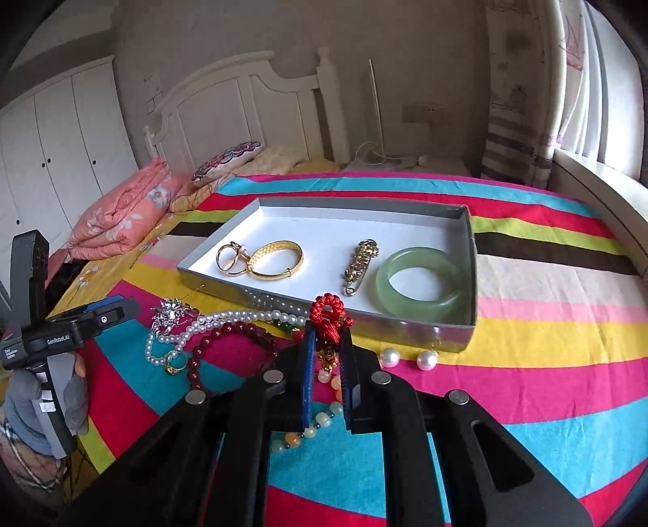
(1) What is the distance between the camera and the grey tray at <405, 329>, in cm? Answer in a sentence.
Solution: Along the camera's viewing axis, the grey tray at <405, 329> is 15.4cm out.
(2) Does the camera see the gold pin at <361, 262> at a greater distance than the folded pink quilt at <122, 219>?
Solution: No.
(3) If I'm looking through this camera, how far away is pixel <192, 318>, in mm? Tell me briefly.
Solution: Pixel <192, 318> sits 224mm from the camera.
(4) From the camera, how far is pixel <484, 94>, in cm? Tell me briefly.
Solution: The distance from the camera to pixel <484, 94> is 69.0cm.
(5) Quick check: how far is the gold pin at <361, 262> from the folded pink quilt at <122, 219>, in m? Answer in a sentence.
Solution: As the crow flies, the gold pin at <361, 262> to the folded pink quilt at <122, 219> is 1.096m.
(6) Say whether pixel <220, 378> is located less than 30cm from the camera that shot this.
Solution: Yes.
